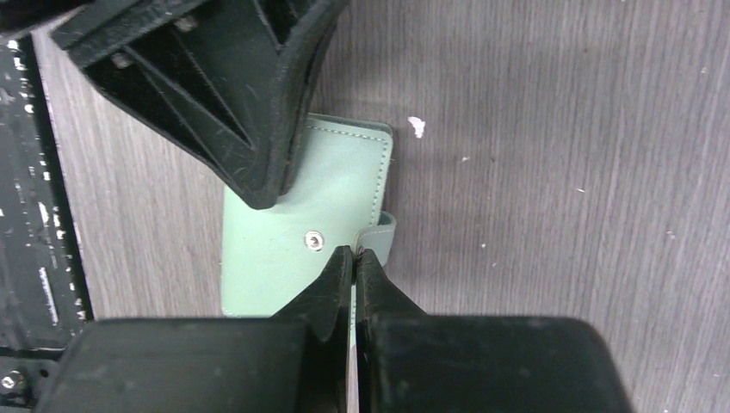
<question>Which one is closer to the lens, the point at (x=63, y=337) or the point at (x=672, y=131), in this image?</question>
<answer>The point at (x=672, y=131)</answer>
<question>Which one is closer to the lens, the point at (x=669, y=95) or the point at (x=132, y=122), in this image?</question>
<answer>The point at (x=669, y=95)</answer>
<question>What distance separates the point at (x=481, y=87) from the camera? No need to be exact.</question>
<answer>Approximately 17 cm</answer>
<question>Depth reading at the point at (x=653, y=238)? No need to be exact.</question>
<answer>Approximately 17 cm</answer>
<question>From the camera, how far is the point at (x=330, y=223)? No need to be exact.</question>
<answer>Approximately 16 cm</answer>
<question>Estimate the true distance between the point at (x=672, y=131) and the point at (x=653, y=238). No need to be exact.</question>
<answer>Approximately 5 cm</answer>
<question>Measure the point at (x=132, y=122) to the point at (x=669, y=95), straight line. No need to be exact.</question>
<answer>Approximately 25 cm</answer>
